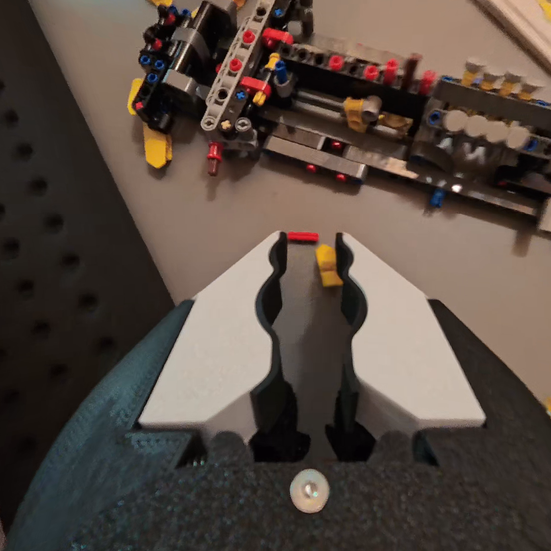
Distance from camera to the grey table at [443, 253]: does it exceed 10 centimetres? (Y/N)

Y

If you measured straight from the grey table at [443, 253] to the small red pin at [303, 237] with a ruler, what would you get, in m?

Estimated: 0.07 metres.

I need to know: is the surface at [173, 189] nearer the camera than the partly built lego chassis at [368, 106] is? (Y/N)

N

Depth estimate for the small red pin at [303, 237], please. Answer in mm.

Roughly 160 millimetres from the viewpoint.

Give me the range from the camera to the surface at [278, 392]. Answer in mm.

Depth: 77 millimetres.

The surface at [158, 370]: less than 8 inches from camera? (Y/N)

Y

